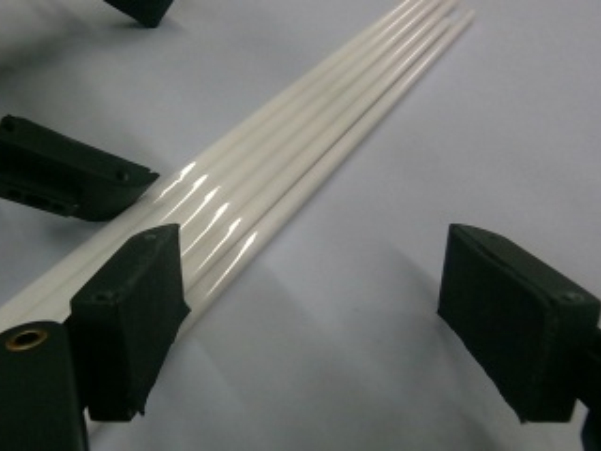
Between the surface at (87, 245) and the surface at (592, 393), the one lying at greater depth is the surface at (87, 245).
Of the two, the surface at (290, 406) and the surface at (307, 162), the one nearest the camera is the surface at (290, 406).
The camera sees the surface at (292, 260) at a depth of five inches.
